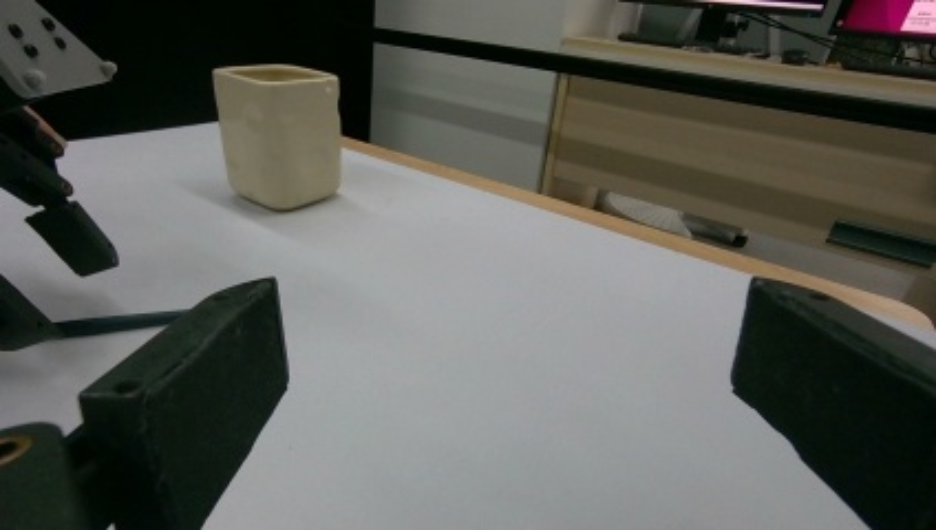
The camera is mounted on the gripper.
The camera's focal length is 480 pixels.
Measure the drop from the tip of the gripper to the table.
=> 11.0 cm
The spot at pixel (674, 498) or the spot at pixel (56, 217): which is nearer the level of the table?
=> the spot at pixel (674, 498)
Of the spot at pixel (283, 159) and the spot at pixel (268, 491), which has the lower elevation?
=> the spot at pixel (268, 491)
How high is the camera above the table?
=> 16.6 cm
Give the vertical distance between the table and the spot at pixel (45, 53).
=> 13.6 cm
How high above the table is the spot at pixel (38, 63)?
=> 13.2 cm
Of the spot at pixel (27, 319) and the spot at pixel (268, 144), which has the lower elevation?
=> the spot at pixel (27, 319)
